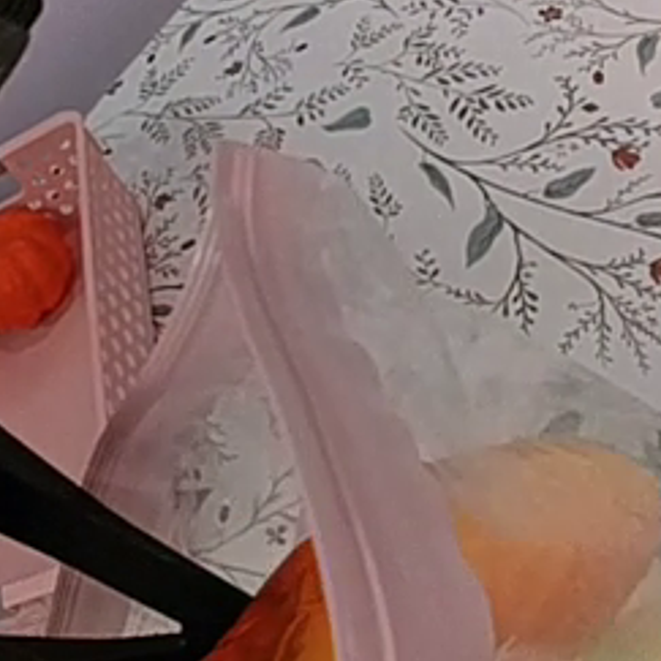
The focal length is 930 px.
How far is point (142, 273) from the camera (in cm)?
54.3
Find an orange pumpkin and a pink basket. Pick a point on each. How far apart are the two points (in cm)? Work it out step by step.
Orange pumpkin: at (12, 262), depth ≈ 53.7 cm
Pink basket: at (53, 379), depth ≈ 54.9 cm
Difference across the image ≈ 7.4 cm
Depth difference = 54.9 - 53.7 = 1.2 cm
Total distance = √(difference across the image² + depth difference²) = √(7.4² + 1.2²) = 7.5 cm
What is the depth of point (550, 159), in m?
0.491
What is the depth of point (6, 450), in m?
0.159
